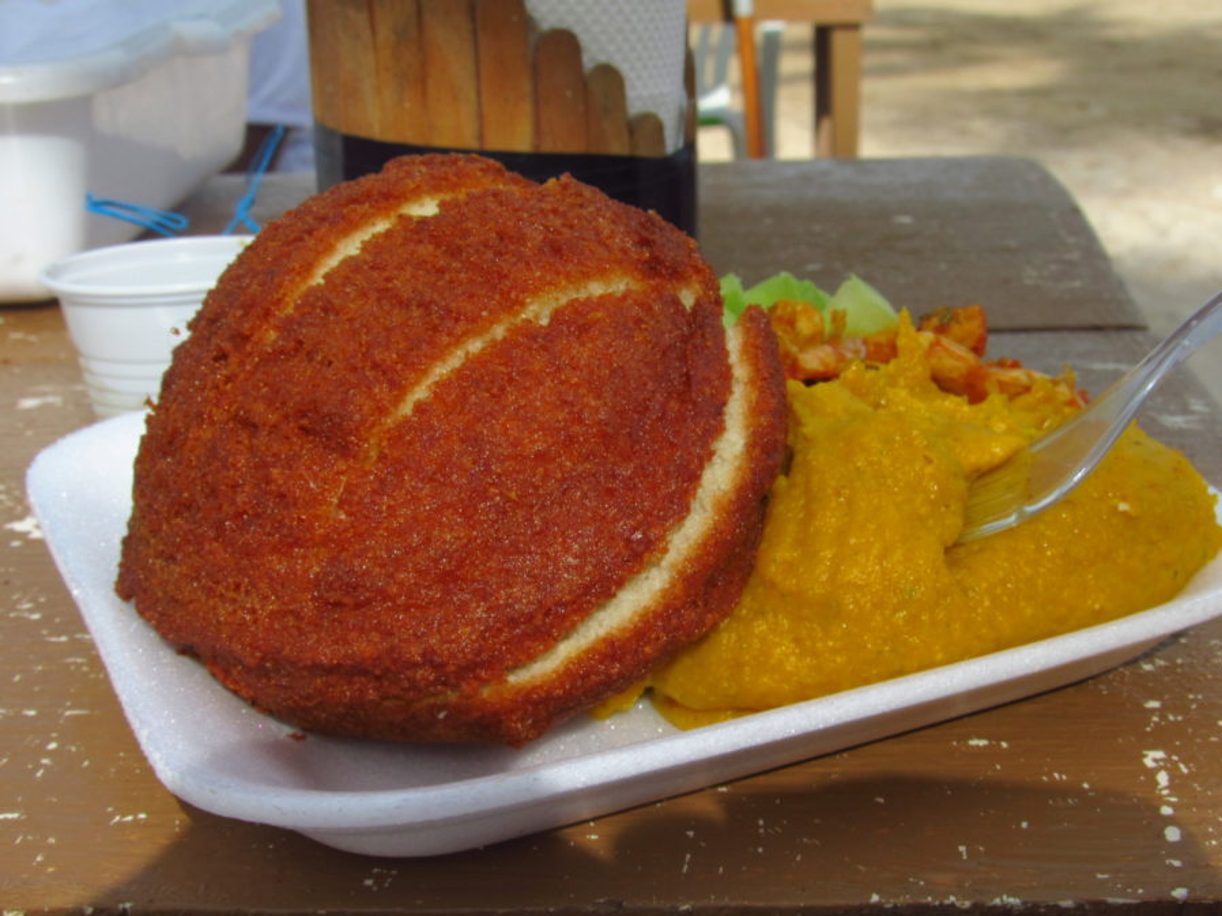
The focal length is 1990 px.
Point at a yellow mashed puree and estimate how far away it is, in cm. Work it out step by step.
Pixel: (908, 561)
Edge pixels: (648, 682), (1192, 468)
Apparent size = sqrt((1192 - 648)^2 + (682 - 468)^2) = 585 px
Actual size ≈ 9.6 cm
Depth = focal length * actual size / apparent size = 1990 * 9.6 / 585 = 32.7 cm
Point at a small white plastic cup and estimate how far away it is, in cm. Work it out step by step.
Pixel: (134, 311)
Edge pixels: (83, 379), (192, 236)
Apparent size = sqrt((192 - 83)^2 + (379 - 236)^2) = 180 px
Actual size ≈ 3.8 cm
Depth = focal length * actual size / apparent size = 1990 * 3.8 / 180 = 42.0 cm
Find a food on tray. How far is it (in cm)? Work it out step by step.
Pixel: (452, 458)
Edge pixels: (117, 585), (774, 346)
Apparent size = sqrt((774 - 117)^2 + (585 - 346)^2) = 699 px
Actual size ≈ 10.9 cm
Depth = focal length * actual size / apparent size = 1990 * 10.9 / 699 = 31.0 cm
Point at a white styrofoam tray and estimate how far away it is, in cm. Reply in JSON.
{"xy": [564, 757], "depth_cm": 31.3}
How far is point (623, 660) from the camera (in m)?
0.31
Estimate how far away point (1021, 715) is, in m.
0.33
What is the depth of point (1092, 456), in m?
0.33
